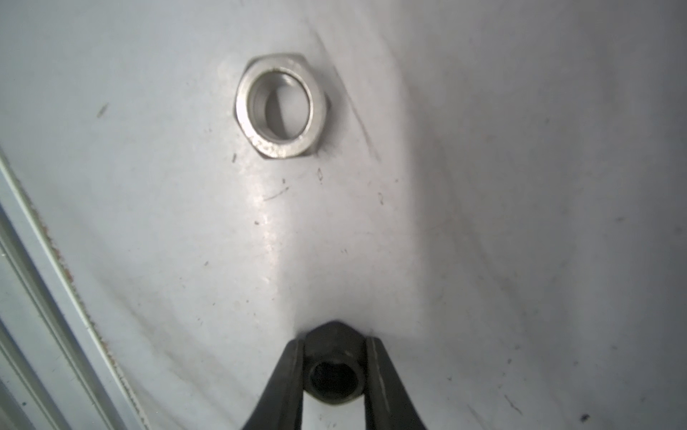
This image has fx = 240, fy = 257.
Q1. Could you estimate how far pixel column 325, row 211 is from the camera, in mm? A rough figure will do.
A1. 81 millimeters

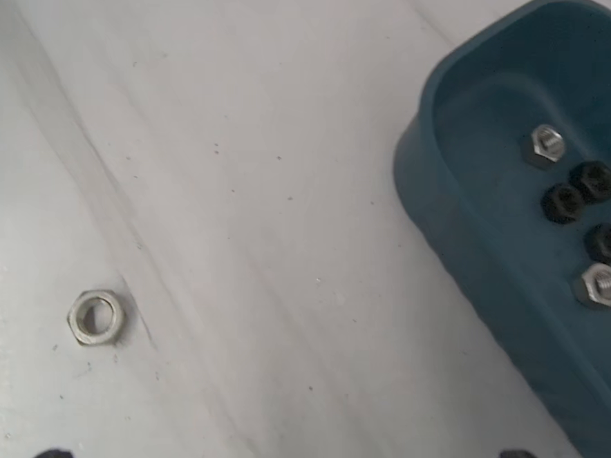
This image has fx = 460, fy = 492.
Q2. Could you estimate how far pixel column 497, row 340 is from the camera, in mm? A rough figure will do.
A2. 270 millimeters

